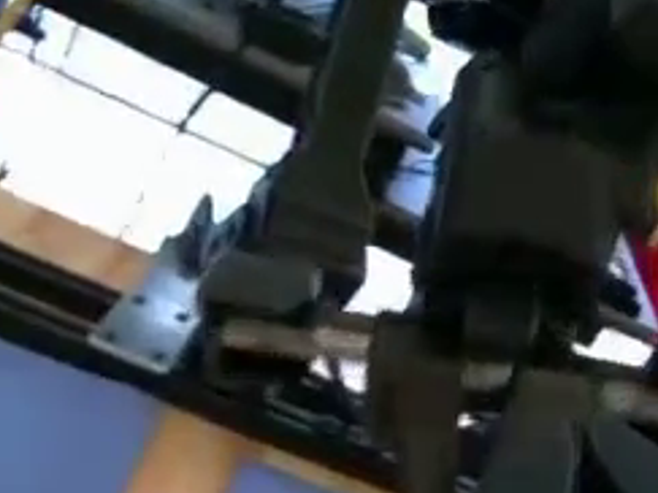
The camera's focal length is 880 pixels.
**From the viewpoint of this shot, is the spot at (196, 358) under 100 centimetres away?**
Yes

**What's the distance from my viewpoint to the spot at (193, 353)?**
59.4 centimetres

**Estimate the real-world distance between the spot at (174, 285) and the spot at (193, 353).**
7.8 centimetres

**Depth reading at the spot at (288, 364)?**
29.5 centimetres

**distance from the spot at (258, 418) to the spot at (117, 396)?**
8.5 centimetres

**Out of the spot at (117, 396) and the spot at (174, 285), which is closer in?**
The spot at (117, 396)

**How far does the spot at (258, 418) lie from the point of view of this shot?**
57.2 centimetres

